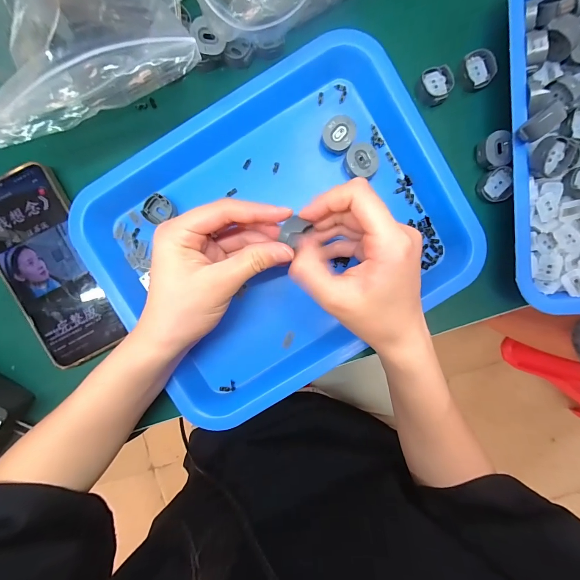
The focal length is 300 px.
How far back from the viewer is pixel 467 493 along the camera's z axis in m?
0.258

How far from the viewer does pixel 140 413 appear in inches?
9.29

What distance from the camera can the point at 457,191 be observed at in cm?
24.3

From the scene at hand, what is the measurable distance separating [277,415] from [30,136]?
342mm

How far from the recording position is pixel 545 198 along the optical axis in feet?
0.803

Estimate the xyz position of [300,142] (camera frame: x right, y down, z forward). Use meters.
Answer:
(0.009, -0.127, 0.262)

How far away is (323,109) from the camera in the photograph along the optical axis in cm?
26.1

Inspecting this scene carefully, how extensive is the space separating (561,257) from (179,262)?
296 millimetres

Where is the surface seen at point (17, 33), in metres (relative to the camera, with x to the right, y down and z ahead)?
(-0.190, -0.178, 0.212)

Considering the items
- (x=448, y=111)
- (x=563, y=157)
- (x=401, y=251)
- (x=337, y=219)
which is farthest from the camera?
(x=448, y=111)

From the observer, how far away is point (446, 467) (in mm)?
256

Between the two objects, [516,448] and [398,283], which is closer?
[398,283]

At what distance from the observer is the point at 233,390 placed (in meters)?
0.273

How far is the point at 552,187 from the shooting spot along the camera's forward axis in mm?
247

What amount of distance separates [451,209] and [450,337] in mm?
917

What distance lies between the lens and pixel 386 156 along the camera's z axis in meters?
0.263

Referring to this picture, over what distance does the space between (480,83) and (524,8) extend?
52mm

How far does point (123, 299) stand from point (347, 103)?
24.9 centimetres

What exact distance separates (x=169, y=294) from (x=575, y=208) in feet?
1.038

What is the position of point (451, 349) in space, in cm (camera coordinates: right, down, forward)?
(55.2, 20.5, 104.2)

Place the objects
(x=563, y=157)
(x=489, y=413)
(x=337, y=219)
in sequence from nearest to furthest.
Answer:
(x=337, y=219) → (x=563, y=157) → (x=489, y=413)

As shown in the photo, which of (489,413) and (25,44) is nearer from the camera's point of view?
(25,44)

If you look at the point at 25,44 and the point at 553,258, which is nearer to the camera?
the point at 25,44
